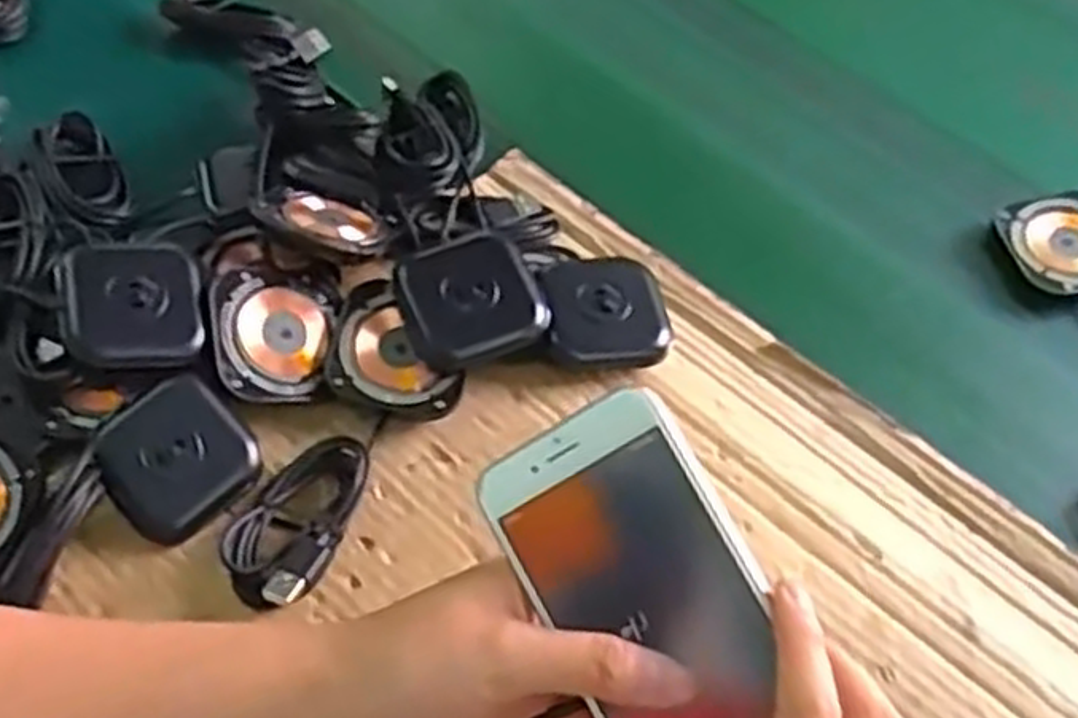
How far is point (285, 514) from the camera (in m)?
0.418
